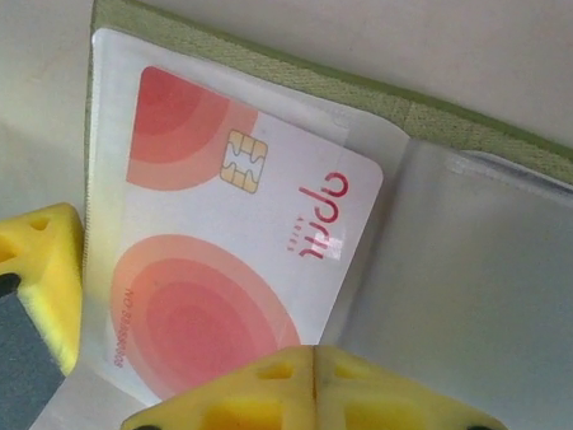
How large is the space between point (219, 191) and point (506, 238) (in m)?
0.063

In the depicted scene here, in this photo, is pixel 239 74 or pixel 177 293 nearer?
pixel 239 74

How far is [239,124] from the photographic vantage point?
0.110 metres

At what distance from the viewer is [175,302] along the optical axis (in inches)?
5.38

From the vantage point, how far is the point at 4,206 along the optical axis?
0.168 m

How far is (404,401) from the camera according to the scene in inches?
2.83

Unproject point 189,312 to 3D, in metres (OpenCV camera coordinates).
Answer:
(-0.026, 0.026, 0.136)

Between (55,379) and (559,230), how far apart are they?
118 mm

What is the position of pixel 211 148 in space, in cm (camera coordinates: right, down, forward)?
(-1.7, -1.5, 11.5)

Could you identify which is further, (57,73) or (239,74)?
(57,73)

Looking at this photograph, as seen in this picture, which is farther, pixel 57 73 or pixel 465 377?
pixel 57 73

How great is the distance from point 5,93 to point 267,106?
9.3 cm

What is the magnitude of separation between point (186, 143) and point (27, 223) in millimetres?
45

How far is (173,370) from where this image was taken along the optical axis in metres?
0.147

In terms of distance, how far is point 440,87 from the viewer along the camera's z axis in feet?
0.297

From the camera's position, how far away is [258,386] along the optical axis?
0.077m

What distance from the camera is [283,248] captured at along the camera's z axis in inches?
4.54

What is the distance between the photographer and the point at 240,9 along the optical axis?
0.343 ft

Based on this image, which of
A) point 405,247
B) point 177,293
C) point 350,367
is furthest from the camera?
point 177,293

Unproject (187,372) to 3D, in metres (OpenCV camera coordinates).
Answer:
(-0.028, 0.044, 0.144)

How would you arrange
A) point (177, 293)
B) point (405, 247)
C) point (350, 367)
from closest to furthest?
1. point (350, 367)
2. point (405, 247)
3. point (177, 293)

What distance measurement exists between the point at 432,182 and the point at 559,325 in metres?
0.036
